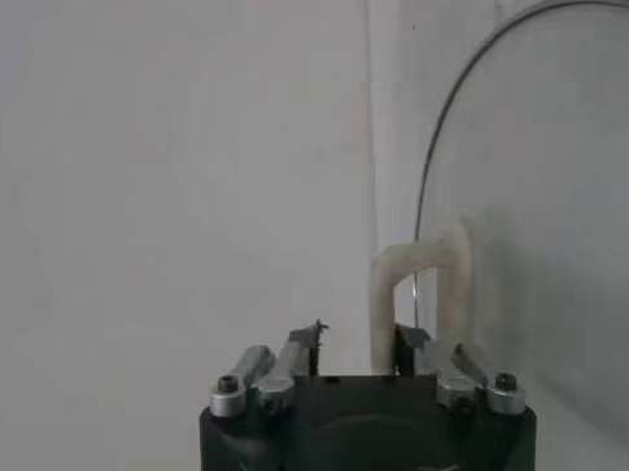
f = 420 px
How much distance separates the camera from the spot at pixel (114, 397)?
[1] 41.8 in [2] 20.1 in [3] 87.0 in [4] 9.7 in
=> [2]
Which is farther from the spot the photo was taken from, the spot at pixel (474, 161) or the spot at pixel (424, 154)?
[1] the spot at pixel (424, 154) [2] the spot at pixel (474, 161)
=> [1]
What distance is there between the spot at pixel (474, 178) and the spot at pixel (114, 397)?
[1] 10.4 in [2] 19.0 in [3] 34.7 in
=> [2]
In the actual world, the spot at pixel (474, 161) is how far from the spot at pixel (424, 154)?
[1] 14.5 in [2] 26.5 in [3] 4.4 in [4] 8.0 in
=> [3]
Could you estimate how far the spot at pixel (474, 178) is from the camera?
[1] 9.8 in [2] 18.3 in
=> [1]
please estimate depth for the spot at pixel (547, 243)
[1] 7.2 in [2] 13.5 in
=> [1]
